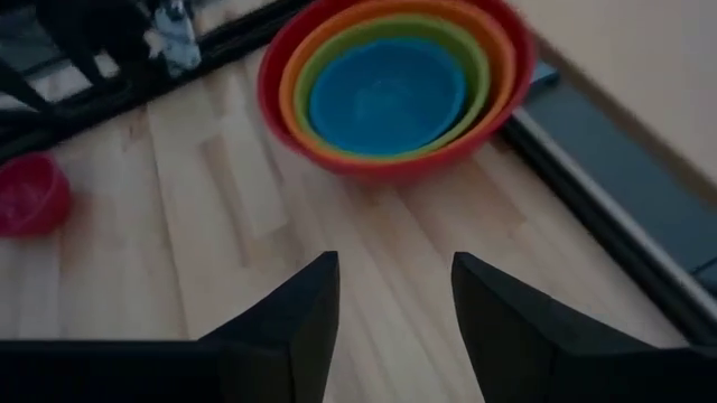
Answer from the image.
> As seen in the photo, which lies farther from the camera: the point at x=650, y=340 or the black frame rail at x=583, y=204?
The black frame rail at x=583, y=204.
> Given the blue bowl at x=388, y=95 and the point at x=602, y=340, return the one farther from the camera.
The blue bowl at x=388, y=95 is the more distant one.
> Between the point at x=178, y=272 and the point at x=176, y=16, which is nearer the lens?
Going with the point at x=178, y=272.
